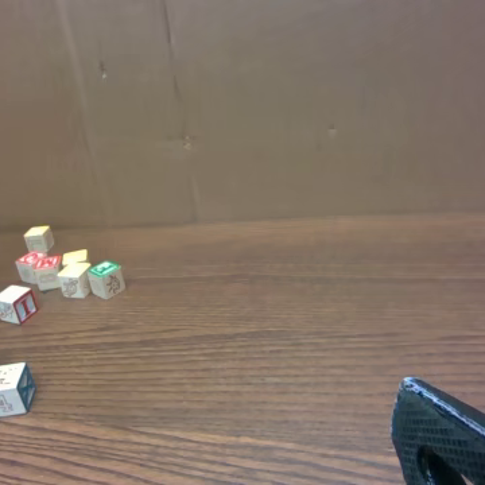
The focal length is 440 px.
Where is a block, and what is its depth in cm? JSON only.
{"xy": [8, 390], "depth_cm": 34.3}
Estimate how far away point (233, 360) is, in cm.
37.5
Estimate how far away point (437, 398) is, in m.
0.081
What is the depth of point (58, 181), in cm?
68.7
